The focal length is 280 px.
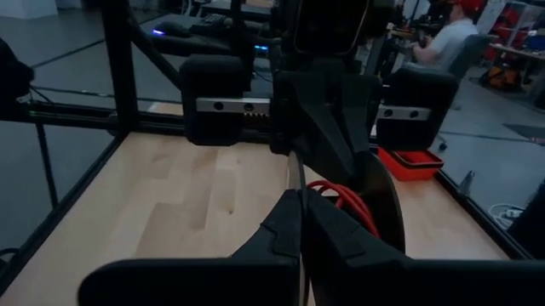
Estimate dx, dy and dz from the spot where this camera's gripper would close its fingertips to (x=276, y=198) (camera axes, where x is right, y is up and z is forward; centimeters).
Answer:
(-0.8, -6.3, 39.7)

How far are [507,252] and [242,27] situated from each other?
2.941 feet

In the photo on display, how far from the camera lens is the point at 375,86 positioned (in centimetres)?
17.4

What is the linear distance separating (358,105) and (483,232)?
0.524 metres

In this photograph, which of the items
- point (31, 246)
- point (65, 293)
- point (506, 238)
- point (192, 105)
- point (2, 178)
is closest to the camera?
point (192, 105)

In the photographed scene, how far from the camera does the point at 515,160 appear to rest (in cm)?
277.6

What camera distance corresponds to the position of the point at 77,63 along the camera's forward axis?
308.3cm

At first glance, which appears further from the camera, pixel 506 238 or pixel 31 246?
pixel 506 238

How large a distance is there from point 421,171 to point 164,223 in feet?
1.776

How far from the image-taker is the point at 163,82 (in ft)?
9.765

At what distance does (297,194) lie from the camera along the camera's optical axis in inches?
3.90

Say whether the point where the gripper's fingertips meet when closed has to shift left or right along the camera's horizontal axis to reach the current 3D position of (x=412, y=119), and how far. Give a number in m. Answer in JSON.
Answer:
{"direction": "right", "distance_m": 0.091}

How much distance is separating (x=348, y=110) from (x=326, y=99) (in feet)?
0.054

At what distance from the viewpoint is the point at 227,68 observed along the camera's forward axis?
175 millimetres

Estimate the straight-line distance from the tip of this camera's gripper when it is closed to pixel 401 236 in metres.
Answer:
0.042

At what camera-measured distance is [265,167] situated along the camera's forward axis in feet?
1.917

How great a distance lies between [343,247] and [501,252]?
1.908ft

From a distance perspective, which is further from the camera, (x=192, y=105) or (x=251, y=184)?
(x=251, y=184)

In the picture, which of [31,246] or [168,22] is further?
[168,22]

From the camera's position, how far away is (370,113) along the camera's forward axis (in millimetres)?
172

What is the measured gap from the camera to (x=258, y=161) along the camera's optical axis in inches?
23.70

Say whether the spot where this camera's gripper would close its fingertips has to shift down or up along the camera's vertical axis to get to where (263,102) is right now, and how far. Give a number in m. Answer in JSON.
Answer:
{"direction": "up", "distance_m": 0.053}

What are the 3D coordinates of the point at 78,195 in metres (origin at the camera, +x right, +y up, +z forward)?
(-0.313, -0.067, 0.436)

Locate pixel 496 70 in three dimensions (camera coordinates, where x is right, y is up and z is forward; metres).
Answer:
(3.939, 1.494, 4.848)

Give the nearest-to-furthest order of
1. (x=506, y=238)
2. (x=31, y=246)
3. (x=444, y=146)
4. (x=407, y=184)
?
(x=31, y=246) → (x=506, y=238) → (x=407, y=184) → (x=444, y=146)

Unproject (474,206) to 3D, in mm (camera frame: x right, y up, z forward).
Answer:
(404, -107, 552)

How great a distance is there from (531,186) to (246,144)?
288.7 cm
